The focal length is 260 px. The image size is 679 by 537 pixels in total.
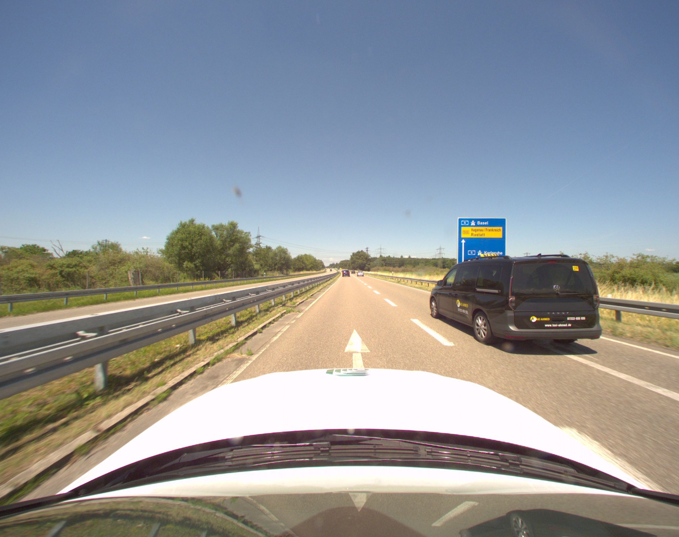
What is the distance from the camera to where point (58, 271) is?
73.9ft

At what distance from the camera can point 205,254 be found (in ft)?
140

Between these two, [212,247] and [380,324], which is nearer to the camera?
[380,324]

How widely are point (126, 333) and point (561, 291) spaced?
19.8ft

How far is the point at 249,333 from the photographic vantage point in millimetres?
6126

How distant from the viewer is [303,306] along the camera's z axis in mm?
11438

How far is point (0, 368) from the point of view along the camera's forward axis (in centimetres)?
226

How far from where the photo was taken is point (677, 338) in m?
5.03

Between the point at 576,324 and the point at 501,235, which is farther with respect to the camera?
the point at 501,235

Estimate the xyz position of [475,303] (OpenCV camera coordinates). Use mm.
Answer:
(2949, 758, 5628)

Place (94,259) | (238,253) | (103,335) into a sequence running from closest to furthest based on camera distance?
(103,335) → (94,259) → (238,253)

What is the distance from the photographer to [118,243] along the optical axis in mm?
37144

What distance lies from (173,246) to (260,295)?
39.2 metres

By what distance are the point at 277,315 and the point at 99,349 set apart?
209 inches

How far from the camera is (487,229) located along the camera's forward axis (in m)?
18.0

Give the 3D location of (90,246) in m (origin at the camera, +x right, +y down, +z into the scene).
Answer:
(-31.72, -2.71, 34.07)

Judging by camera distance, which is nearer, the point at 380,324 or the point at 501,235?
the point at 380,324

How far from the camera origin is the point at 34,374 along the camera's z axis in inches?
98.4

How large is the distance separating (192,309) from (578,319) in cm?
675

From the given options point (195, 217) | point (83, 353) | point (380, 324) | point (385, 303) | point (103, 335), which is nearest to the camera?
point (83, 353)

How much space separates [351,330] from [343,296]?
9.19m

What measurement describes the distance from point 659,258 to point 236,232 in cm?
6083

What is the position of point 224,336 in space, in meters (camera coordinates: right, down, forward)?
(-2.52, 1.48, 5.79)
